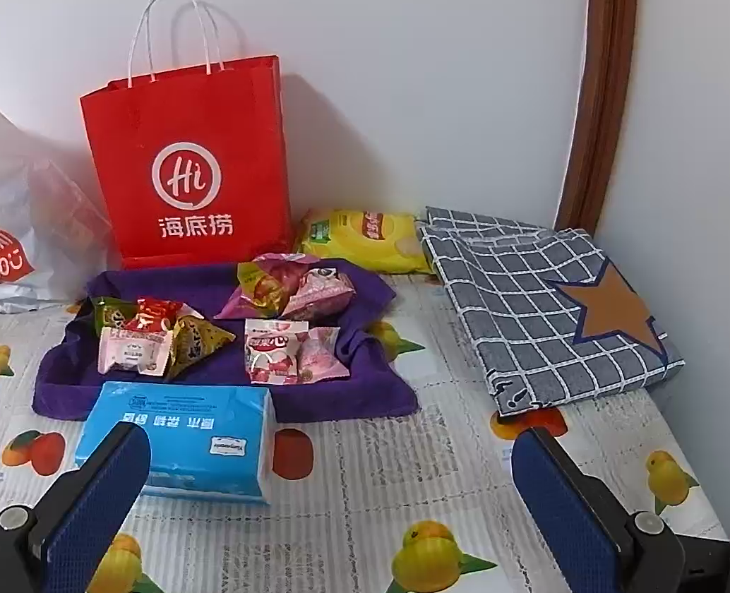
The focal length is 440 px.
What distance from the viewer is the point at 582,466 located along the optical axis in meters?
0.340

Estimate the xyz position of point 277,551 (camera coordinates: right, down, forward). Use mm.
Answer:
(-62, 191, 281)

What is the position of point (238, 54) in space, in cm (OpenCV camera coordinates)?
(-15.9, -31.7, 48.8)

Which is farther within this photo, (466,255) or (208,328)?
(466,255)

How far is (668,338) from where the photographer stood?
46.8 cm

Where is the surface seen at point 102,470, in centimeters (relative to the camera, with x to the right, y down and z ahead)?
(-5.7, 3.8, 7.7)

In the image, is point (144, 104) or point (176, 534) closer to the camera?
point (176, 534)

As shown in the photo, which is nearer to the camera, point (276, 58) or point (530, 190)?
point (276, 58)

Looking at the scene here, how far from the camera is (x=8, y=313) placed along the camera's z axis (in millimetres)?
479

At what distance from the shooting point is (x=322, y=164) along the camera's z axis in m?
0.598

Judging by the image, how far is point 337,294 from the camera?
1.401 feet

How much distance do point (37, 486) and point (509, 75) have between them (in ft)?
2.512

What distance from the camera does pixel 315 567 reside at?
0.894ft

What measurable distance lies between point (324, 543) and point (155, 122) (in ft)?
1.449

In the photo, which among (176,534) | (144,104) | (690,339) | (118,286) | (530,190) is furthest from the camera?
(530,190)

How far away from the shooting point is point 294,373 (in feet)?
1.308

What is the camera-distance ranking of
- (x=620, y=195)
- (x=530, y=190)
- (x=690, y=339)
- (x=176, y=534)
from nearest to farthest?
(x=176, y=534)
(x=690, y=339)
(x=620, y=195)
(x=530, y=190)

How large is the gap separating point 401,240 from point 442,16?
1.050 ft

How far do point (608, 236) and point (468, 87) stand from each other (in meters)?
0.315

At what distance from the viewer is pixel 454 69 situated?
1.785 feet

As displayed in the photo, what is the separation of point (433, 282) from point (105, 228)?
455 millimetres

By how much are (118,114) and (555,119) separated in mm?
613

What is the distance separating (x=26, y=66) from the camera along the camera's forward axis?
417 mm
